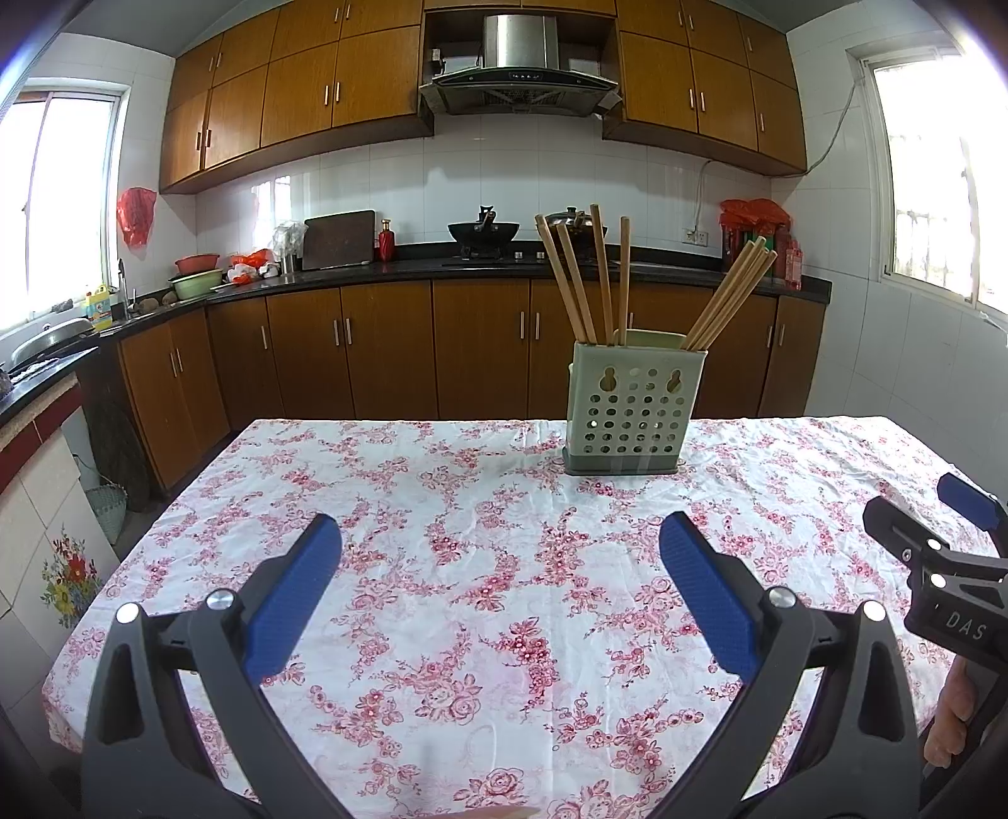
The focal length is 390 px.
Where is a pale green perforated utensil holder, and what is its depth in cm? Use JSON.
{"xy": [631, 396], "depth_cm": 33.6}
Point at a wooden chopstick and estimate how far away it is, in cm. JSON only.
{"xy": [561, 229], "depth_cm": 24.6}
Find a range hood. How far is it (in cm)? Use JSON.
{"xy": [520, 78], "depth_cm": 107.9}
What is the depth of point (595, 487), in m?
0.354
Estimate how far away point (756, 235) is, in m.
1.504
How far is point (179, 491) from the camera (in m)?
1.119
